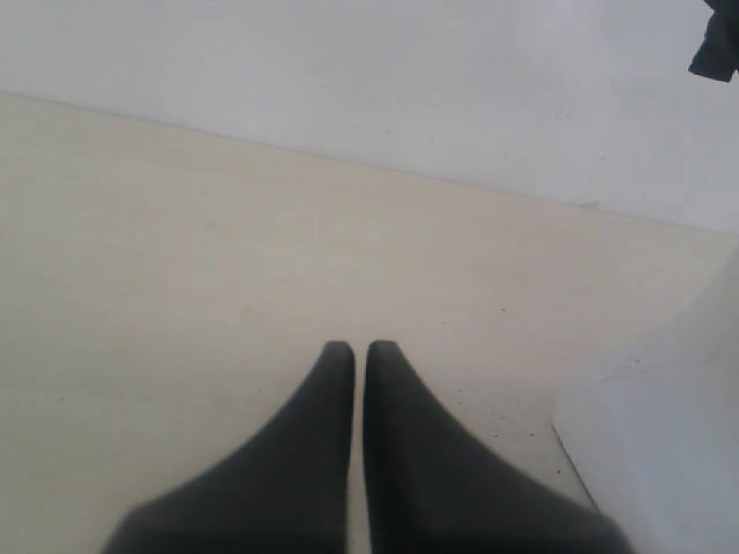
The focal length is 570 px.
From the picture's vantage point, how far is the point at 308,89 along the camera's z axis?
0.639m

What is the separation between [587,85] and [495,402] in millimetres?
424

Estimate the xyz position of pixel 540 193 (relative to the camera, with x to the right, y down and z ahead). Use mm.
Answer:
(225, -75, 740)

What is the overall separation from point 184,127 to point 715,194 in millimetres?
672

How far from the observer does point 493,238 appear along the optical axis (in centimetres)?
61.5

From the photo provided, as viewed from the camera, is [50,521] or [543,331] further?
[543,331]

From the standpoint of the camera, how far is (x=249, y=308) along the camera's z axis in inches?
16.81

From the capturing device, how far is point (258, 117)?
2.151ft

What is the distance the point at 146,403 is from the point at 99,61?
16.96 inches

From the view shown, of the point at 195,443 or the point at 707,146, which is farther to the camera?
the point at 707,146

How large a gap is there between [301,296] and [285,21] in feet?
1.021

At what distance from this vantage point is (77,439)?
309 millimetres

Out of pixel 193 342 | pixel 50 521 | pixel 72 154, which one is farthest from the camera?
pixel 72 154

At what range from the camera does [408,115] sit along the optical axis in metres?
0.669

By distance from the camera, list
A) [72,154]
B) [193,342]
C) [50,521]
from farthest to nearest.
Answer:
[72,154] > [193,342] > [50,521]

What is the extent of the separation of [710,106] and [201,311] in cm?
62.6

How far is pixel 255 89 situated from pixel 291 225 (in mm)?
191

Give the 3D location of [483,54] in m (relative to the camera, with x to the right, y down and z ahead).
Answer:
(0.128, -0.217, 0.631)

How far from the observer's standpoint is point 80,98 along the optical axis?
63.6 centimetres

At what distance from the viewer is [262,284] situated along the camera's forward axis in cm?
45.4

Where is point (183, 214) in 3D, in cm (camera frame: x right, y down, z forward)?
(-16.6, -3.3, 51.2)

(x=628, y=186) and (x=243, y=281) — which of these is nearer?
(x=243, y=281)

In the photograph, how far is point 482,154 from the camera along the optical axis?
706mm
